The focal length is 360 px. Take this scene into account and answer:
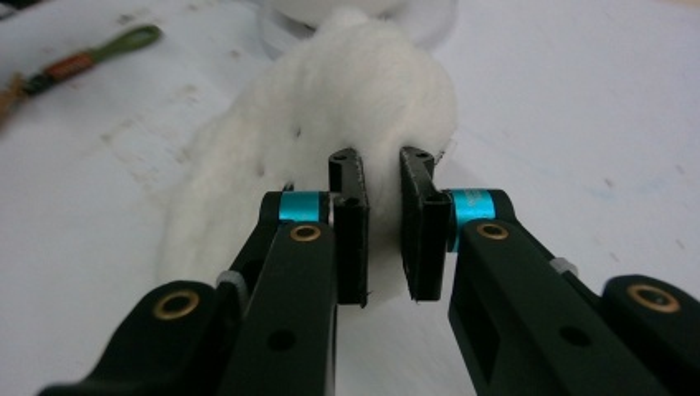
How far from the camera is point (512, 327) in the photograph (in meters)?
0.055

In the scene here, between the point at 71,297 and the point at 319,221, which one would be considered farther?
the point at 71,297

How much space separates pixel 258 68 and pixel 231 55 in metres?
0.036

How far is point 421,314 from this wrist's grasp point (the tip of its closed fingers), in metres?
0.061

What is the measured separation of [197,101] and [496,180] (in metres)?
0.214

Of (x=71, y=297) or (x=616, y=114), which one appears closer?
(x=71, y=297)

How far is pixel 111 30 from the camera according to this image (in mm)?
363

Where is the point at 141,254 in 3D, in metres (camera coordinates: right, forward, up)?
(-0.110, 0.188, -0.030)

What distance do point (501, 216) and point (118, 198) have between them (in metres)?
0.219

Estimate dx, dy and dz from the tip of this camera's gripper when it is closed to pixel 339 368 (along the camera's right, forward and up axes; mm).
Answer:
(-13, 30, -61)

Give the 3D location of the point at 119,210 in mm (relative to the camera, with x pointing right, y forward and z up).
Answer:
(-135, 210, -8)

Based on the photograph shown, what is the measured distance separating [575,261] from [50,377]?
0.235 meters

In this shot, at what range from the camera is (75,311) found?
0.570 feet

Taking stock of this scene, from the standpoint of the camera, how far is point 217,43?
1.035 ft

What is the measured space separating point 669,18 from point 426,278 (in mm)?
295

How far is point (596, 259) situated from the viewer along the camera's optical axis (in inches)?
6.08

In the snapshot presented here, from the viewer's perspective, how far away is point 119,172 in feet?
0.754

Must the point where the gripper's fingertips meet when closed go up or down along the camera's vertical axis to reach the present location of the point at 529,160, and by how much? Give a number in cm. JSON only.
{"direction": "up", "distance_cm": 2.6}

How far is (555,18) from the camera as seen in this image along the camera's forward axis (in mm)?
269

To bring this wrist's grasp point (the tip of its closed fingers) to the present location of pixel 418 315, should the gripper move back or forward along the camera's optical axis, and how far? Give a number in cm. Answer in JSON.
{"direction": "forward", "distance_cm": 3.8}

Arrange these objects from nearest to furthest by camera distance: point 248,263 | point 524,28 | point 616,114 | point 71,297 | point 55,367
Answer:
point 248,263 < point 55,367 < point 71,297 < point 616,114 < point 524,28

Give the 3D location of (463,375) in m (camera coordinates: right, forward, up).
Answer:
(0.043, 0.135, -0.067)

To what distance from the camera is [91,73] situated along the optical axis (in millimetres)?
313

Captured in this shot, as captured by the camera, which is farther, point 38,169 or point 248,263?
point 38,169

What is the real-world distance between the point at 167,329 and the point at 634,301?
0.073 m

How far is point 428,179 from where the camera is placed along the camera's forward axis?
9.4cm

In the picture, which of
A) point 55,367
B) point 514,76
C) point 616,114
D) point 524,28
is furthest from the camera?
point 524,28
